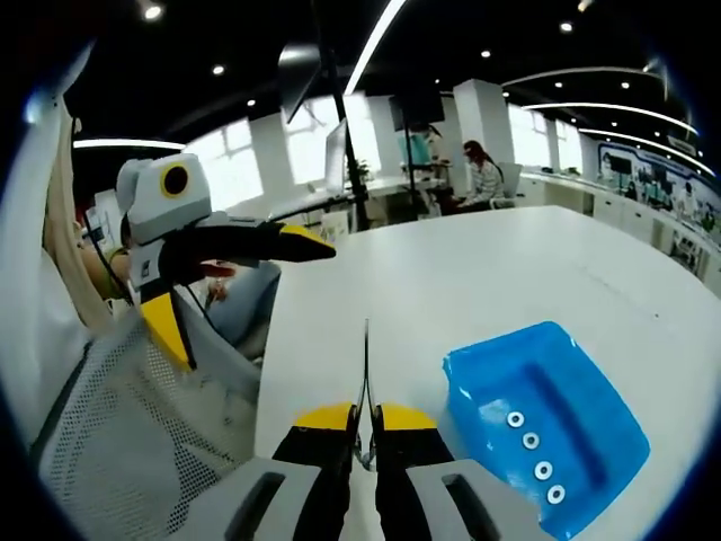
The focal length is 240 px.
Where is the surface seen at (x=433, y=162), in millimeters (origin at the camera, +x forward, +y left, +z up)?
(1653, -553, 996)

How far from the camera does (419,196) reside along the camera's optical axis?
7.286ft

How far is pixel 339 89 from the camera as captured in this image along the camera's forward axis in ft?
2.155

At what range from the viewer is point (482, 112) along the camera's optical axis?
268.0 cm

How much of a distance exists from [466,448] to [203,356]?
26.4 centimetres

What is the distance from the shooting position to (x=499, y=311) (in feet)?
0.922

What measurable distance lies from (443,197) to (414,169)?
34.07 inches

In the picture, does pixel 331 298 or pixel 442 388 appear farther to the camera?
pixel 331 298

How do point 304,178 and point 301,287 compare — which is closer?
point 301,287

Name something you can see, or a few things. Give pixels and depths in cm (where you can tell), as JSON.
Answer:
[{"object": "tweezers", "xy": [366, 361]}, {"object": "washers", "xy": [530, 443], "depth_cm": 12.4}]

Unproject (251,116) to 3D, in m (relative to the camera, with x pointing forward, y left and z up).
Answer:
(3.076, 2.004, 3.057)

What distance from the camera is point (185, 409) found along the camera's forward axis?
154 millimetres

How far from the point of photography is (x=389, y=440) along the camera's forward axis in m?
0.070

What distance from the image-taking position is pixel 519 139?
3.578m

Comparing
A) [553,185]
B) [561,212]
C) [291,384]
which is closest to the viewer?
[291,384]

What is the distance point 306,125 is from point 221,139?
1616 mm

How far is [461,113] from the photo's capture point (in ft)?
10.260

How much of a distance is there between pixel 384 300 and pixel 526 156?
5.757 metres
